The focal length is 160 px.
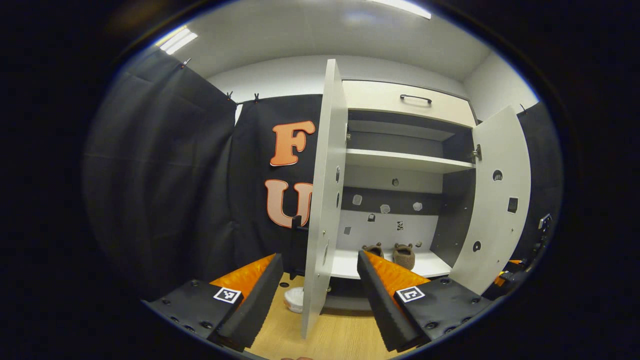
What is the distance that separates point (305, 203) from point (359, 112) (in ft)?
1.976

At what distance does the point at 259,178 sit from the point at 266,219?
29.7cm

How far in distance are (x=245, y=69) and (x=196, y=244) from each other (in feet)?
5.875

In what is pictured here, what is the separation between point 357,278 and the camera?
1.386 feet

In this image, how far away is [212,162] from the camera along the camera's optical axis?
780 millimetres

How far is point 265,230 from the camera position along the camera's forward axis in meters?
0.928

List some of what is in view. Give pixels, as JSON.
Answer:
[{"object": "shoe cabinet", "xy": [400, 161]}]

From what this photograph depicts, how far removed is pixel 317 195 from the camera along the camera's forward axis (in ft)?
0.707

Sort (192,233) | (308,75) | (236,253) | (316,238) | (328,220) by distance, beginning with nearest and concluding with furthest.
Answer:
(316,238) < (328,220) < (192,233) < (236,253) < (308,75)

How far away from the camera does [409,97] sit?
16.25 inches

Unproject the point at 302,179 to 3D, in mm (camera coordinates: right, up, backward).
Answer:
(-98, 17, -889)

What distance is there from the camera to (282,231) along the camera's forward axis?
2.969ft

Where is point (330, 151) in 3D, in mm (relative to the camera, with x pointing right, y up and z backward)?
(15, 52, -238)

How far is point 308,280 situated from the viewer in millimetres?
215

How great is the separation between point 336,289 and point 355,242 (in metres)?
0.274

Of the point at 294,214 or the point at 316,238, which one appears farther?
the point at 294,214

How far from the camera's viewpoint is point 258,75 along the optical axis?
1.093 meters

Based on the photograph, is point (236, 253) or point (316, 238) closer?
point (316, 238)
